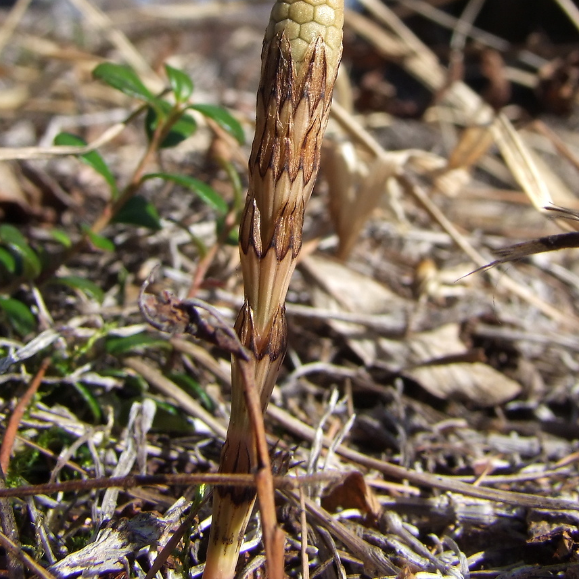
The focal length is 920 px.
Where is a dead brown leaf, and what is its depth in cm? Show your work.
Position in the image: (467, 382)
Endpoints: (406, 374), (521, 390)
Size in the image = √((521 - 406)² + (390 - 374)²) = 116 px
True size ≈ 2.3 cm
Depth = focal length · true size / size in the image = 920 · 2.3 / 116 = 18.2 cm
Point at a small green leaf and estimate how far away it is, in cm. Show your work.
Position in the image: (195, 189)
Endpoints: (153, 171), (227, 205)
Size in the image = √((227 - 153)² + (205 - 171)²) = 81 px
True size ≈ 1.5 cm
Depth = focal length · true size / size in the image = 920 · 1.5 / 81 = 17.0 cm
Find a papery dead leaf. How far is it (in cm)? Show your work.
Position in the image: (355, 188)
Endpoints: (341, 259), (355, 147)
Size in the image = √((355 - 341)² + (259 - 147)²) = 113 px
True size ≈ 2.4 cm
Depth = focal length · true size / size in the image = 920 · 2.4 / 113 = 19.5 cm
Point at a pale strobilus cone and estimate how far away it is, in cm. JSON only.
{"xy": [277, 215], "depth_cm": 11.6}
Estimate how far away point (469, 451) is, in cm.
16.7
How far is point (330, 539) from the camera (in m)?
0.135
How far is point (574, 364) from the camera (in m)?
0.203
